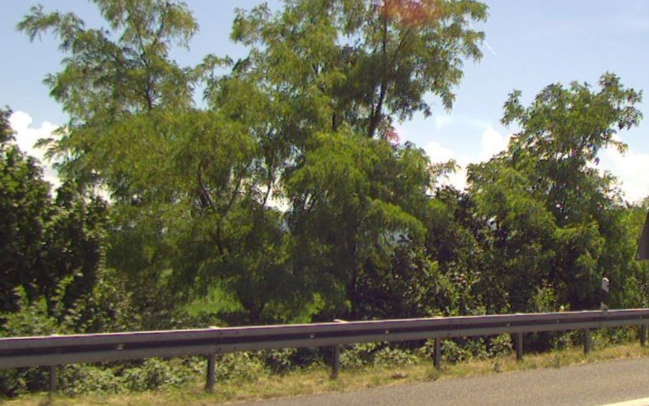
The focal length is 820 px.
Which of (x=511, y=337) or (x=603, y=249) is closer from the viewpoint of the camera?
(x=511, y=337)

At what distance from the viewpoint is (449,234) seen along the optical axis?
18.0 m

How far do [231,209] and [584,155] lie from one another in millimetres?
9626

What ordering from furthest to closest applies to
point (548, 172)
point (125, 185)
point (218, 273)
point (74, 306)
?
point (548, 172)
point (125, 185)
point (218, 273)
point (74, 306)

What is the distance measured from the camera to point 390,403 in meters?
9.10

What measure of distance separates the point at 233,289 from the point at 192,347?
5.73 metres

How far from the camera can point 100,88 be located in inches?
833

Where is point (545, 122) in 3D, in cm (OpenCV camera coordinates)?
(588, -205, 2167)

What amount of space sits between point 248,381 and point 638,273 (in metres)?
12.0

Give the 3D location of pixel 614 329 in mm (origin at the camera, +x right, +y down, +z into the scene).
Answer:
(6450, 2681, 17734)

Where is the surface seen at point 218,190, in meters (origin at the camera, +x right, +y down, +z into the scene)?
(-2.52, -0.28, 19.97)

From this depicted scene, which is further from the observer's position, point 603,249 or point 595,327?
point 603,249

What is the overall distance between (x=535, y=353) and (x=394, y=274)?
3.07 m

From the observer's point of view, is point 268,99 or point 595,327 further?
point 268,99

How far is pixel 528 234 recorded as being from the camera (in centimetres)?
1926

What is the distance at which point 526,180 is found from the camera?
20.4 meters

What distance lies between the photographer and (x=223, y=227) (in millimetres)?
18063

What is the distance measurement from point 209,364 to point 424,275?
606 cm

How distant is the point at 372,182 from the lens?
17.2m

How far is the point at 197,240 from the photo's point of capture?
59.8ft

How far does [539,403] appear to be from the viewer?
8.90 m

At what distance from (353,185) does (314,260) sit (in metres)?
1.86

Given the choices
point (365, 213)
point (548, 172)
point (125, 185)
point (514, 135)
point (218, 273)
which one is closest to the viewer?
point (365, 213)
